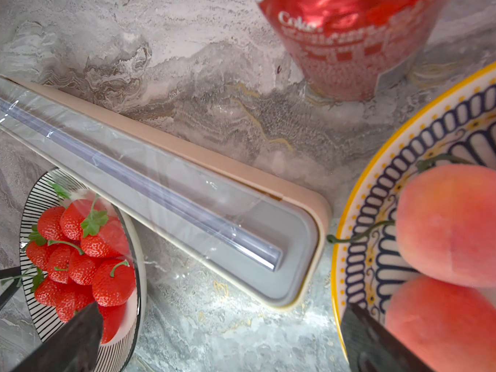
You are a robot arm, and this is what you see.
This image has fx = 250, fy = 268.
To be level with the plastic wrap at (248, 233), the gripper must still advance five centimetres.
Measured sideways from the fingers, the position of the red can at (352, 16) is three centimetres to the right.
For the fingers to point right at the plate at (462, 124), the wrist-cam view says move up.
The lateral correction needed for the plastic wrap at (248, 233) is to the right.
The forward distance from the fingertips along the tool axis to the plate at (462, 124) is five centimetres.
